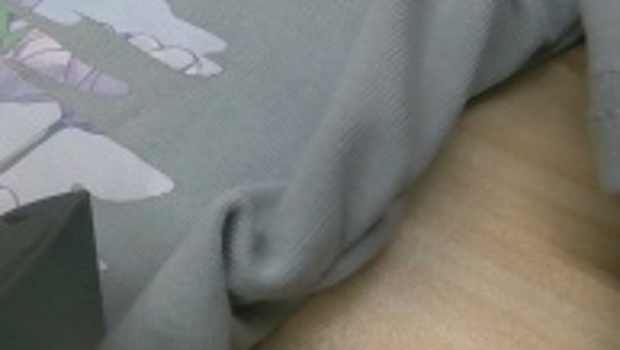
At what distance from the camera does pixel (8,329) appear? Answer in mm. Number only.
68
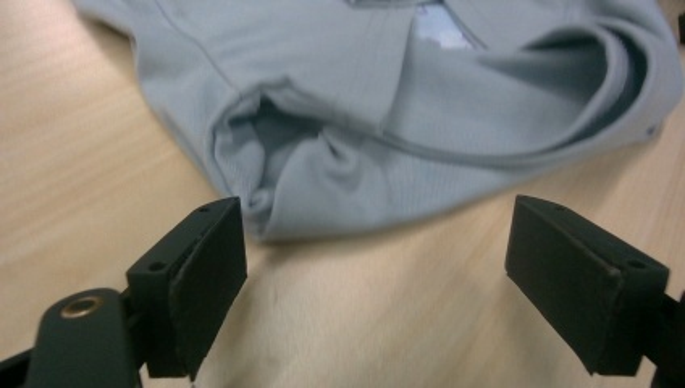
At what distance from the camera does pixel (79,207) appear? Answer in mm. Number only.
121
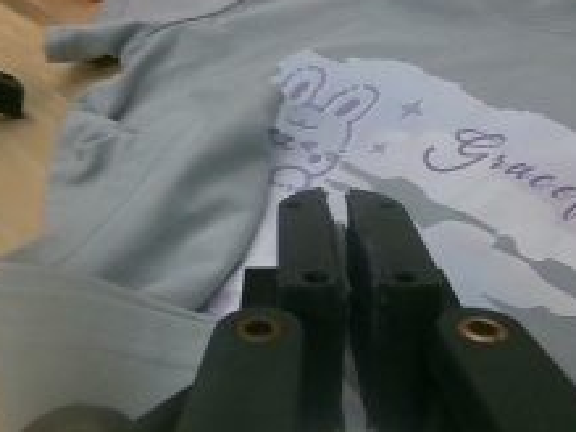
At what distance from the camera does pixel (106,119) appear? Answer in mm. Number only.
271
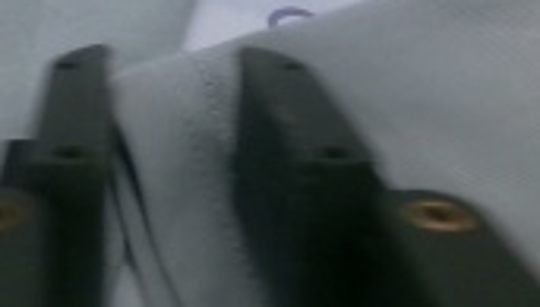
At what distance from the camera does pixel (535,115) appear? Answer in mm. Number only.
112
